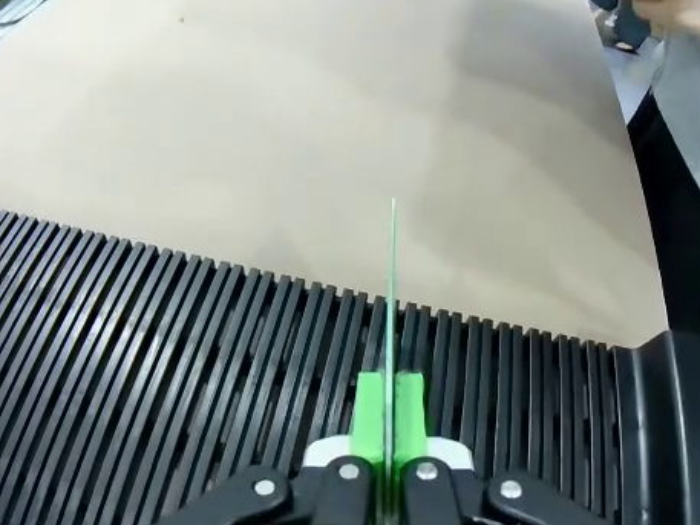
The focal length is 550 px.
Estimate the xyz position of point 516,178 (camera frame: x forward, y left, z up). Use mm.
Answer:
(366, -115, 58)

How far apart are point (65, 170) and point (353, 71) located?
9.22 inches

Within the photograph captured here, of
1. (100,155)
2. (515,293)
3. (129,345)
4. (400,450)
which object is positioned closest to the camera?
(400,450)

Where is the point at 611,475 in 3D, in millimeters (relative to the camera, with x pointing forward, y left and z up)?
(218, -118, -98)

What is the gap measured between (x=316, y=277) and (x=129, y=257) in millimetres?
101

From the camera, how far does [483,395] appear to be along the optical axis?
24.0 cm

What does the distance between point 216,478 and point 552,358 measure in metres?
0.166

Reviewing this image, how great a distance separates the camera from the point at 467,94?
424 millimetres

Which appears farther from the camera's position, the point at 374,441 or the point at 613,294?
the point at 613,294

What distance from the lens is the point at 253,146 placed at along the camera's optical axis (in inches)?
14.11

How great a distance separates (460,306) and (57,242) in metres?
0.223

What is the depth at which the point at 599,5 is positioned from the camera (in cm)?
243.9

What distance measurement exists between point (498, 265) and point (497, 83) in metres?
0.203

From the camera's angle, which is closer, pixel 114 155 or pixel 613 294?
pixel 613 294

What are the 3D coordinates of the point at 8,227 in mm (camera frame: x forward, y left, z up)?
(272, 195, 20)

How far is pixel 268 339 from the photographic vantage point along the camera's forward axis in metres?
0.249

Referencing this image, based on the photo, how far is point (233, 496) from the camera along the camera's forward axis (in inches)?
3.77

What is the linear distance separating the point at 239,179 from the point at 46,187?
0.131 m

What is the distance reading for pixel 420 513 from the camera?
9.2cm

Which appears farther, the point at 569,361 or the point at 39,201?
the point at 39,201

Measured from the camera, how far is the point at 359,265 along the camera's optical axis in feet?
1.005

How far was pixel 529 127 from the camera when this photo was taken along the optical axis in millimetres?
405

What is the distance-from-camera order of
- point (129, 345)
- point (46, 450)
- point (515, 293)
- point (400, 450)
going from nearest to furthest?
point (400, 450)
point (46, 450)
point (129, 345)
point (515, 293)
